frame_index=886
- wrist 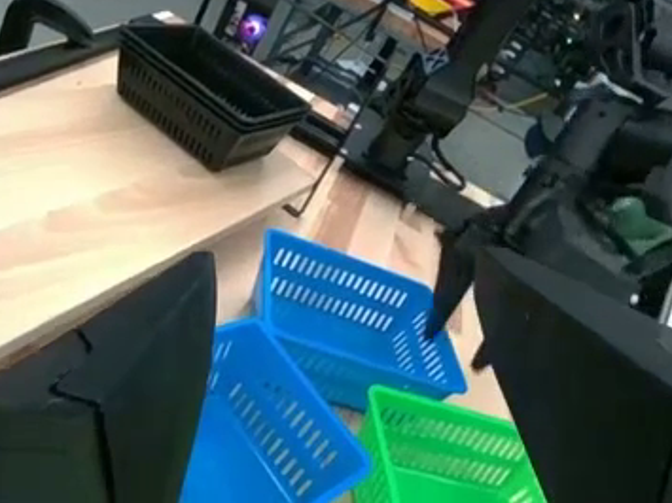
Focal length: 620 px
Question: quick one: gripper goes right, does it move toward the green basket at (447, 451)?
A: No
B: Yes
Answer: B

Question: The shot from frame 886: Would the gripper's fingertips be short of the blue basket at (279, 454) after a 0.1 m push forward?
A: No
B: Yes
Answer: B

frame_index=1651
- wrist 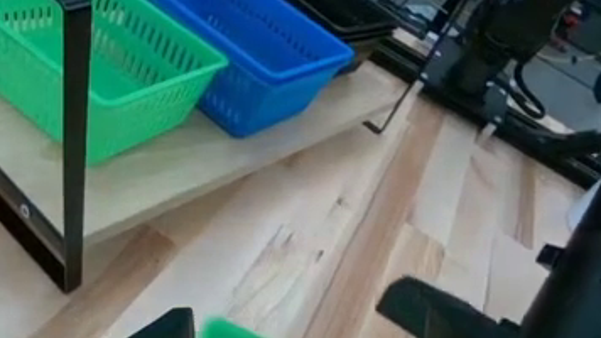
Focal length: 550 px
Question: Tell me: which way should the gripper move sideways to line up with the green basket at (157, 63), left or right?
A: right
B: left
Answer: B

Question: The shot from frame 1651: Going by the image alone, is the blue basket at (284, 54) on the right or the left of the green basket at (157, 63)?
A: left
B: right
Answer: B

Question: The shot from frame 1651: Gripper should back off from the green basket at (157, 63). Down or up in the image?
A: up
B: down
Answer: B

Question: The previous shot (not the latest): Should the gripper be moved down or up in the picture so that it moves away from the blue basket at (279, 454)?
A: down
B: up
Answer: B

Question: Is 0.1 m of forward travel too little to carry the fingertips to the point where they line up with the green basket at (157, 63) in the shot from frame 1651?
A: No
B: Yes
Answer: B

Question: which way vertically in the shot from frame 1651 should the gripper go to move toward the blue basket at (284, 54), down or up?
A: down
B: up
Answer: B

